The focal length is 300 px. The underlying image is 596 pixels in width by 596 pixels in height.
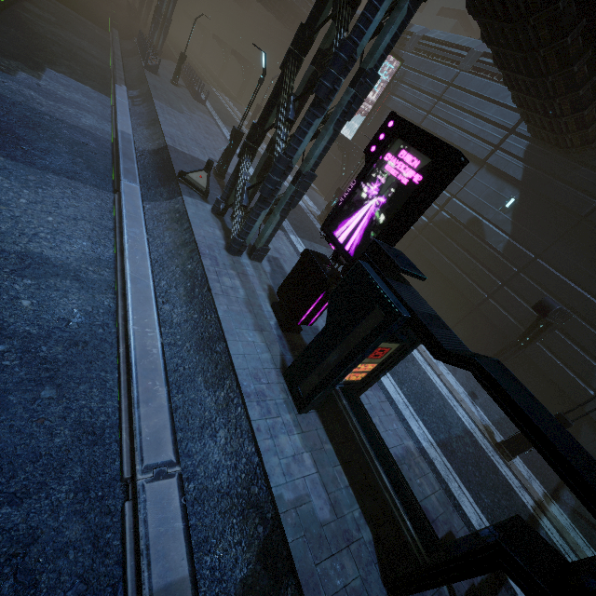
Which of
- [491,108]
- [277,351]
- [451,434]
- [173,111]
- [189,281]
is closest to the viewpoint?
[277,351]

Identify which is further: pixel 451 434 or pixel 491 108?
pixel 491 108

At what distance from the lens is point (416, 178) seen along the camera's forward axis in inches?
252

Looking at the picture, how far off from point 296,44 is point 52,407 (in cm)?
1113

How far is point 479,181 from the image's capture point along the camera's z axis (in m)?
17.5

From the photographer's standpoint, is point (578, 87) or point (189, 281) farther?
point (578, 87)

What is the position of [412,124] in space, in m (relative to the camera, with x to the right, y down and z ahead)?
(2.51, -3.83, 6.57)

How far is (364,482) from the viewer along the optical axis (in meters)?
6.52

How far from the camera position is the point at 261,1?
3234 centimetres

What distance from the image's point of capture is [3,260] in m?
6.77

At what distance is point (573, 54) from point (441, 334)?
37.0ft

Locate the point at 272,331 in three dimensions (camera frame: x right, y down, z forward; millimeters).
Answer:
(-738, 953, 8586)

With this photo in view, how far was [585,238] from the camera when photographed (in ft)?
44.9

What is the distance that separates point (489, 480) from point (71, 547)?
1067cm

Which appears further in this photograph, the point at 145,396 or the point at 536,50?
the point at 536,50

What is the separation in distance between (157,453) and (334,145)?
2830cm

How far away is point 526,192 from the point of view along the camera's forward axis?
15680 mm

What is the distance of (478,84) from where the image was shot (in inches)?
717

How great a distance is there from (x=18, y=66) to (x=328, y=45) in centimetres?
1547

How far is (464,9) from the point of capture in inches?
1375

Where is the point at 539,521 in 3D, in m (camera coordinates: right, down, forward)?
(7.42, 6.88, 9.15)

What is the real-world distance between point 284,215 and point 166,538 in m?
8.65

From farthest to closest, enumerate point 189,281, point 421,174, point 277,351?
point 189,281, point 277,351, point 421,174
